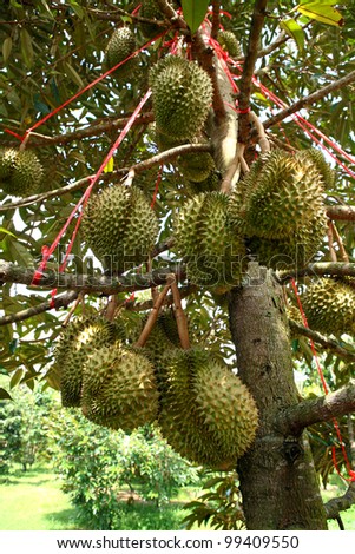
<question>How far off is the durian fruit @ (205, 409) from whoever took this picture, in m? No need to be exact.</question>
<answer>Roughly 1.64 m from the viewpoint.</answer>
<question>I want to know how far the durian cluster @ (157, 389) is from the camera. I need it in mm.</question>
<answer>Estimated at 1702 mm.</answer>
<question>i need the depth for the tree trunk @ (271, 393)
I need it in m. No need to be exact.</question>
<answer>I'd say 1.74 m.</answer>
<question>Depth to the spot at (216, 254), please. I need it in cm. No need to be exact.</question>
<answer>Somewhere near 166 cm.</answer>
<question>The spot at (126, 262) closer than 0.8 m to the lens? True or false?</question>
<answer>False.</answer>
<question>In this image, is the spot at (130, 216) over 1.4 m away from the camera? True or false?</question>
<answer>True.</answer>
